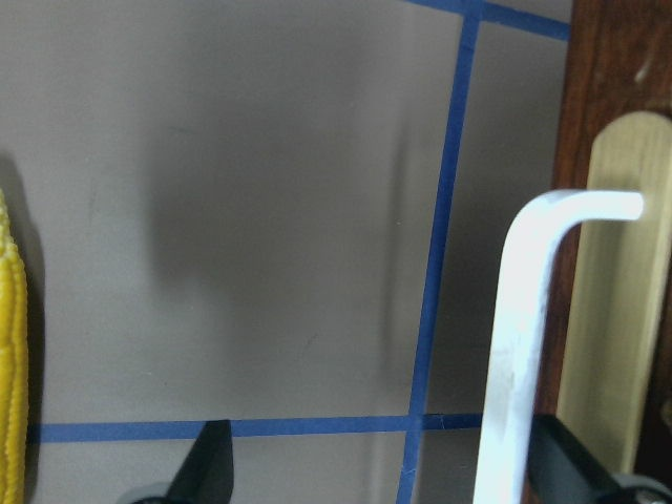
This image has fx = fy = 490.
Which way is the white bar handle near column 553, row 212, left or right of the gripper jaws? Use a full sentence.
Horizontally, the white bar handle near column 553, row 212 is offset from the gripper to the right.
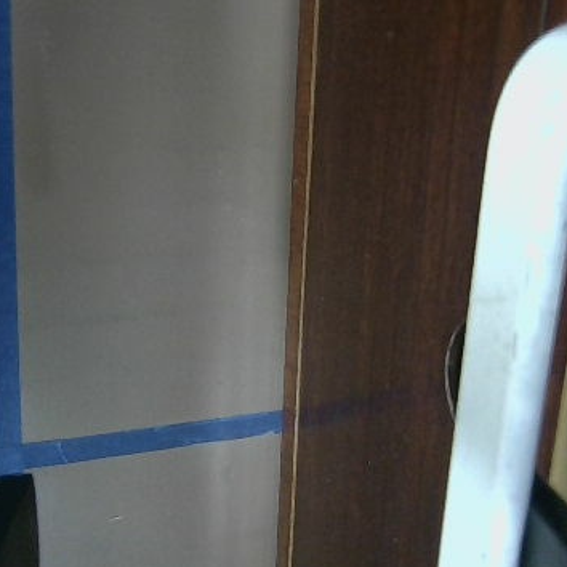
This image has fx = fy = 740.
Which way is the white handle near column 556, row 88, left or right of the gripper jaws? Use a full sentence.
Horizontally, the white handle near column 556, row 88 is offset from the gripper to the right.
